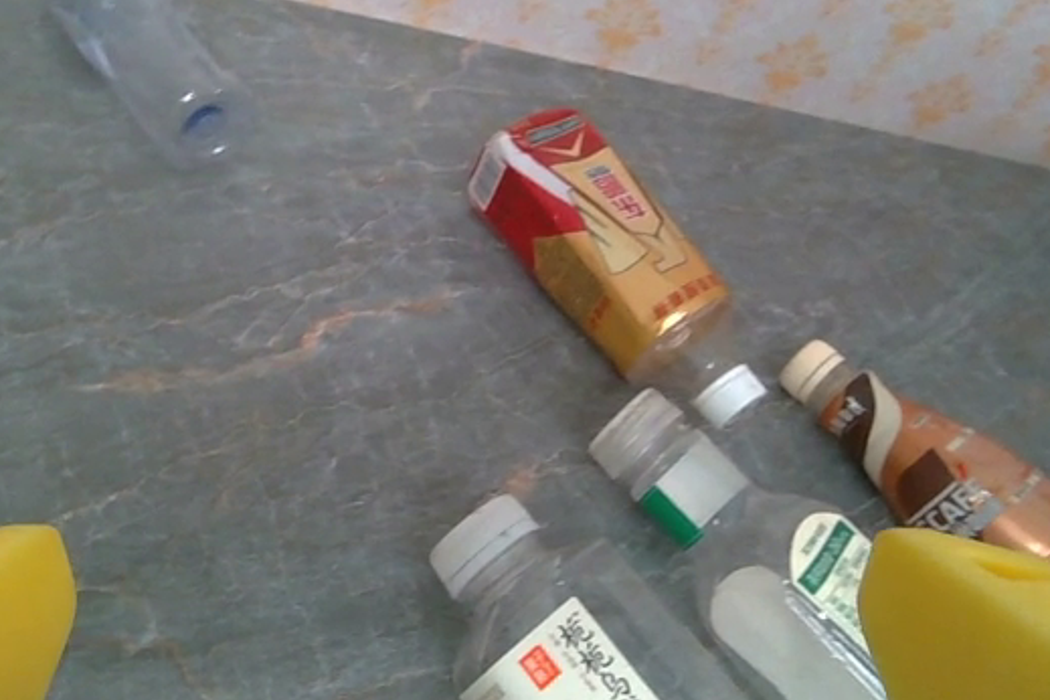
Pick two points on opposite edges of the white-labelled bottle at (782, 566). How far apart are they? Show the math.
Physical size ≈ 7.0 cm
Edge pixels: (705, 618), (848, 522)
Size in pixels = √((848 − 705)² + (618 − 522)²) = 172 px
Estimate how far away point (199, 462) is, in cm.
31.0
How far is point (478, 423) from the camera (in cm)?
35.9
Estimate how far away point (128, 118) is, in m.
0.419
